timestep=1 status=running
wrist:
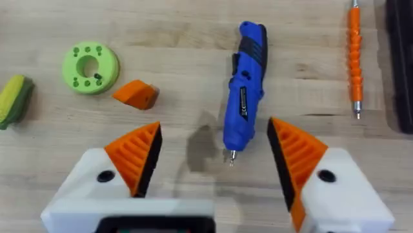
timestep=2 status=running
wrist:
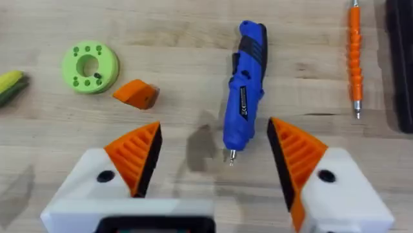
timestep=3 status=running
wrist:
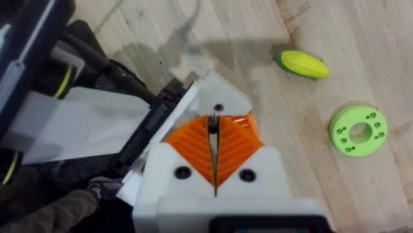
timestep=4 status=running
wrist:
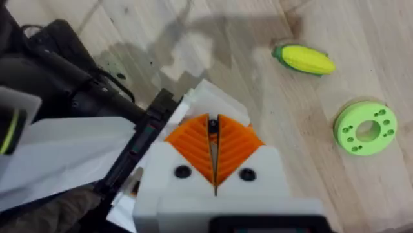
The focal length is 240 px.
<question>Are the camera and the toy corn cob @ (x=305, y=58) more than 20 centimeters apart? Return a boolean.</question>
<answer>True</answer>
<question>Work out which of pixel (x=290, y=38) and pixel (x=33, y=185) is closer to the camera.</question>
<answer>pixel (x=33, y=185)</answer>
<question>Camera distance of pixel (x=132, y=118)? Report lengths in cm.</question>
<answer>20.1</answer>
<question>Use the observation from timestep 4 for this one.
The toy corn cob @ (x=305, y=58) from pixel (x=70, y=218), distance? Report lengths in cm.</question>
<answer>150.0</answer>
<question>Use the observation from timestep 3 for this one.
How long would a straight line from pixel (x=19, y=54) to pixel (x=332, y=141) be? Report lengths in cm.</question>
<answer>43.6</answer>
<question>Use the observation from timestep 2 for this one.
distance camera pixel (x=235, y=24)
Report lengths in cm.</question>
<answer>40.8</answer>
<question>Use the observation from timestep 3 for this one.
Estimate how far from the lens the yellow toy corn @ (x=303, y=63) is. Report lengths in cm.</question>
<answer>36.2</answer>
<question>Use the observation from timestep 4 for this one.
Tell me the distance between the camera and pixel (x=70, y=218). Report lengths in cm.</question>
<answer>132.0</answer>
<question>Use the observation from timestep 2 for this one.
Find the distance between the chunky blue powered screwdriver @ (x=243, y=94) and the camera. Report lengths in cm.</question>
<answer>35.1</answer>
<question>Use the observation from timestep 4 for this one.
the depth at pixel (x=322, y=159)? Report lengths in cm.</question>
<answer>40.9</answer>
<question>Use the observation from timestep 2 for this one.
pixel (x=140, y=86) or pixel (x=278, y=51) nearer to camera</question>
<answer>pixel (x=140, y=86)</answer>
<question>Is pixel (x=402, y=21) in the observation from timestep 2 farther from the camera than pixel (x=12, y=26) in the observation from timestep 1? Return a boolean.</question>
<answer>False</answer>
